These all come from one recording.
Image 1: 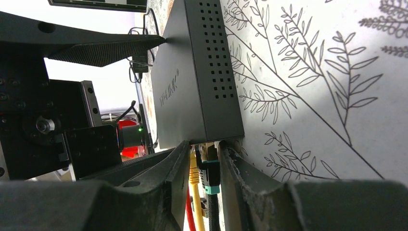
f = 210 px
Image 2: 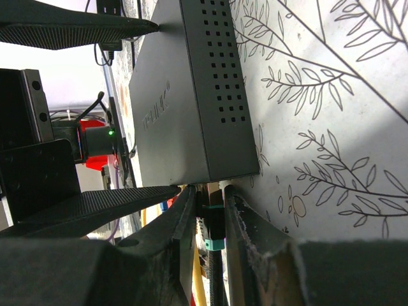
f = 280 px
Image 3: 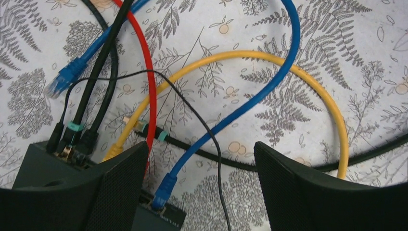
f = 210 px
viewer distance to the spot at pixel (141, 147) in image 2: 0.235m.
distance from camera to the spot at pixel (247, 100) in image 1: 0.119m.
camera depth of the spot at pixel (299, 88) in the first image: 0.084m.
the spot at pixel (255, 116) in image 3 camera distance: 0.189m.
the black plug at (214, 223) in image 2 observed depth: 0.133m.
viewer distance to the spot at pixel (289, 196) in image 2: 0.107m.
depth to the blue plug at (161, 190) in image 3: 0.181m.
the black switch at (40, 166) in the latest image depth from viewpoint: 0.187m.
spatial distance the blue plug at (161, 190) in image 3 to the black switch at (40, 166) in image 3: 0.113m.
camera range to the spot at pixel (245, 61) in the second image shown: 0.124m.
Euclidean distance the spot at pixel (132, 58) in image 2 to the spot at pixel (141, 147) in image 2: 0.180m.
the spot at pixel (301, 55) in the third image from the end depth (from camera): 0.081m.
